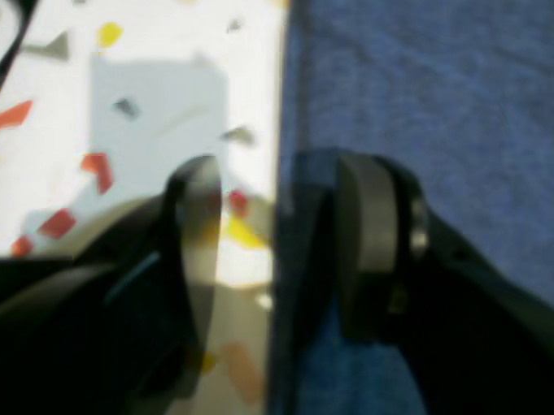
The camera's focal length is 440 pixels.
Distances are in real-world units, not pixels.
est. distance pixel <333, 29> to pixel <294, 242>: 2.6 inches
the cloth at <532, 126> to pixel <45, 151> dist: 5.7 inches
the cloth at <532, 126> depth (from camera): 5.0 inches
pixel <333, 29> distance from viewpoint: 5.3 inches
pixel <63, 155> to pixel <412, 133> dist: 4.1 inches
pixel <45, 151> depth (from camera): 5.4 inches
